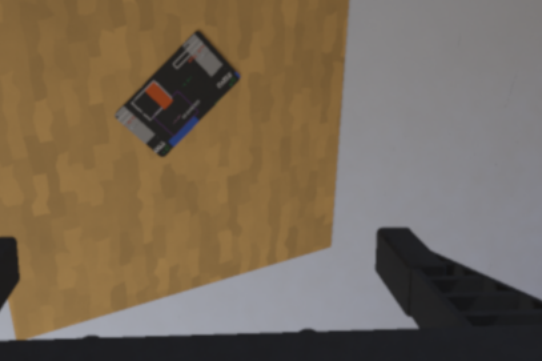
Prompt: How far does the camera sit from the card seen at <179, 95>? Round it.
Response: 0.39 m

Prompt: How far does the camera sit from pixel <301, 213>? Round it.
Response: 0.48 m

Prompt: How far does the camera sit from pixel <117, 169>? Round it.
Response: 0.40 m

Prompt: The card seen at <179, 95> is on the left or the right of the end effector?
Response: left

Prompt: My fingers vs pixel <301, 213>: how far apart, left to right? Round it.
Response: 0.09 m right

Prompt: Is pixel <117, 169> left or right of the gripper, and by how much? Round it.
Response: 0.06 m left

